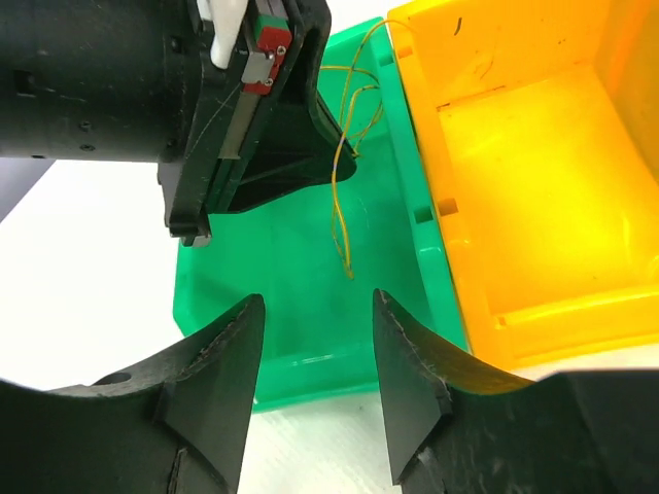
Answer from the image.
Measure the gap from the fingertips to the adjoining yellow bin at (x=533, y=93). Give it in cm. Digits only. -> 19.8
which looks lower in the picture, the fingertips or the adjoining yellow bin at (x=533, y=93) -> the fingertips
